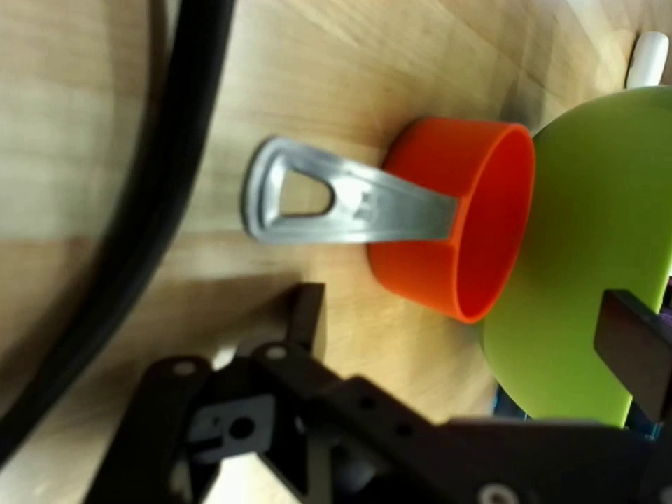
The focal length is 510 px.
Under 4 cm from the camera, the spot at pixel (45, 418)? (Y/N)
N.
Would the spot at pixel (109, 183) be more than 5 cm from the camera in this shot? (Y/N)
Y.
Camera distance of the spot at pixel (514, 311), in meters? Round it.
Around 0.22 m.
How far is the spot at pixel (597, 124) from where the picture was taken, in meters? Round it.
Around 0.22 m.
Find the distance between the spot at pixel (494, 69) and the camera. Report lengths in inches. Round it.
Around 9 in.
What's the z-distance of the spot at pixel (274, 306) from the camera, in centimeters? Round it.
Around 15 cm.
